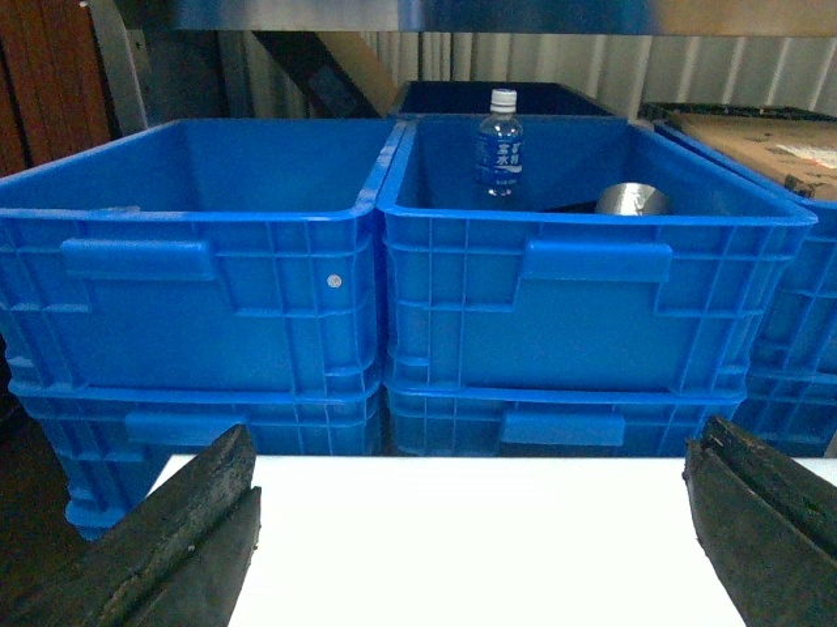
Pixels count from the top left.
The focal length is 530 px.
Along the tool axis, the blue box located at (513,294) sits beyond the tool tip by 28 cm.
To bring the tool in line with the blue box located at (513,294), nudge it right.
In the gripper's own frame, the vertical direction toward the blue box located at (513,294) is down.
